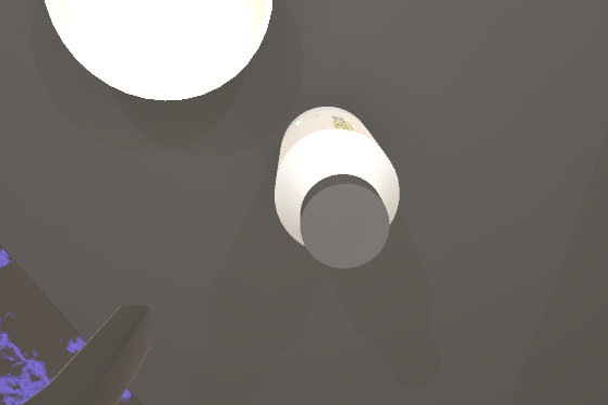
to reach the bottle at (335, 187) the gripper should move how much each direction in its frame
Left by 11mm / up by 10mm / forward by 72mm.
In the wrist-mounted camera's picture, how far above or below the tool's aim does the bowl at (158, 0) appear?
Up by 72mm.
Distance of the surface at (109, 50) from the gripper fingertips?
About 213mm.
